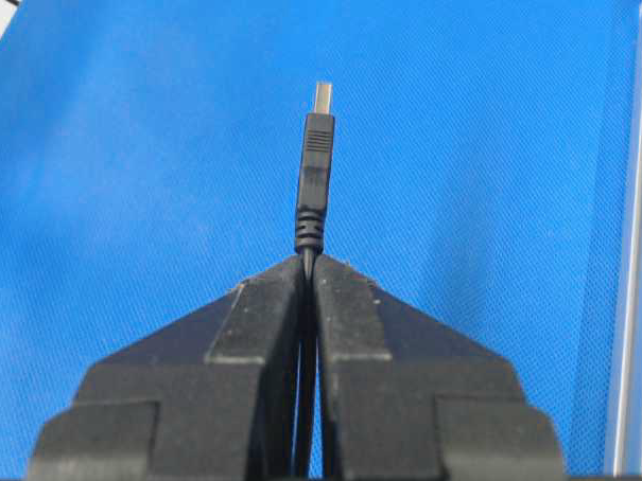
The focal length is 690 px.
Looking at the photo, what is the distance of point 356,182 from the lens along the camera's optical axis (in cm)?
24.6

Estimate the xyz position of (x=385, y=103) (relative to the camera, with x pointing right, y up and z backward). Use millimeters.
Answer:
(24, 52, -261)

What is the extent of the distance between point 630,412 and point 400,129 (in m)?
0.125

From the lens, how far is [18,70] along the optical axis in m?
0.276

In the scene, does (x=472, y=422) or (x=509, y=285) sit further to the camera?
(x=509, y=285)

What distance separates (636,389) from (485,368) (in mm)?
125

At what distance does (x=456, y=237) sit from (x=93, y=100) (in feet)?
0.486

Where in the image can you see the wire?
(313,163)

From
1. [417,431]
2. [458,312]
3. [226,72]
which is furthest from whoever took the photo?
[226,72]

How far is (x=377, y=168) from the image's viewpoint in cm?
24.9

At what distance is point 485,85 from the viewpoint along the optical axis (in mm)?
262

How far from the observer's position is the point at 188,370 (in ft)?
0.252

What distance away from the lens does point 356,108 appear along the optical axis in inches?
10.24

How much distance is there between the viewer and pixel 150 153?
0.255 metres

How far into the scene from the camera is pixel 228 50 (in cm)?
27.4

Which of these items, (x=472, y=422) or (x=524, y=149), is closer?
(x=472, y=422)

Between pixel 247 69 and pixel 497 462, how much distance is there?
228mm

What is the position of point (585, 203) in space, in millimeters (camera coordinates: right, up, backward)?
(90, 13, -237)
